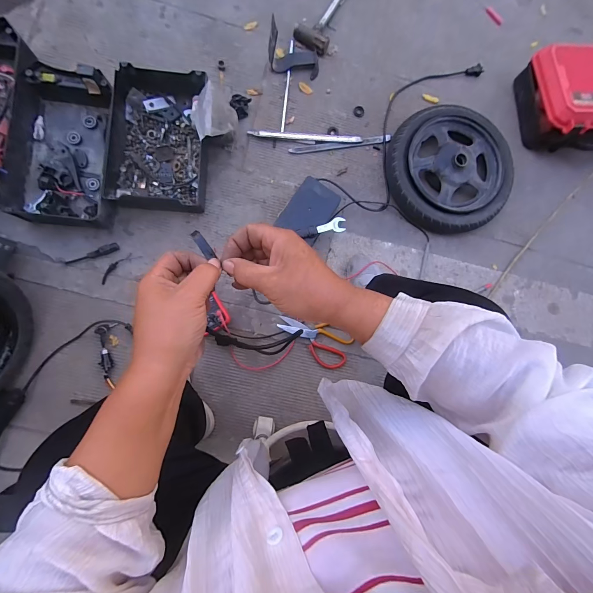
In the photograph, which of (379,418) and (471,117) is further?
(471,117)

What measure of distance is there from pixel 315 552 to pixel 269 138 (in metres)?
0.866

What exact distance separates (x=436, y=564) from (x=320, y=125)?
0.920m

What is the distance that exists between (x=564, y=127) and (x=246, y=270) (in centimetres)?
100.9

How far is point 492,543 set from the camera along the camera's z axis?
0.176 m

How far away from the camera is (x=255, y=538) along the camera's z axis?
227 mm

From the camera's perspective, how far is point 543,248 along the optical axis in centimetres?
87.6

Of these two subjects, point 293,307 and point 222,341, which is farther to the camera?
point 222,341

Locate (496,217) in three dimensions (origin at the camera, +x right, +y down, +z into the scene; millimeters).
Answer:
(571, -225, 863)

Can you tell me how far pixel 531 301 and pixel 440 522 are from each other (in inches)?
35.19

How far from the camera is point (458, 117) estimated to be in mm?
834

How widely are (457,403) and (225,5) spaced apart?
113.9cm

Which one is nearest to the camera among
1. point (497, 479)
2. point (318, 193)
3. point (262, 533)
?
point (497, 479)

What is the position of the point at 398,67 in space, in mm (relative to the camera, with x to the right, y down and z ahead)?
(301, -674, 890)

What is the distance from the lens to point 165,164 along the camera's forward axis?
0.775 m

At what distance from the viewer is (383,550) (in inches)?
7.82

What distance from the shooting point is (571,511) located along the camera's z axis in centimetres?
16.6

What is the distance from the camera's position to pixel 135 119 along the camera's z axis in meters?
0.779

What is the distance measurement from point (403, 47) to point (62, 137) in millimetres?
978

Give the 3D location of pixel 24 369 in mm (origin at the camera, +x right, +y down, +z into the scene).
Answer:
(-629, 169, 698)

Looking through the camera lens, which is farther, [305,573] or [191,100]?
[191,100]

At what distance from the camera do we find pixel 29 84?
727 mm

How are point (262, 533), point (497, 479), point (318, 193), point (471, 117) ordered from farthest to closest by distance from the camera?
point (471, 117)
point (318, 193)
point (262, 533)
point (497, 479)
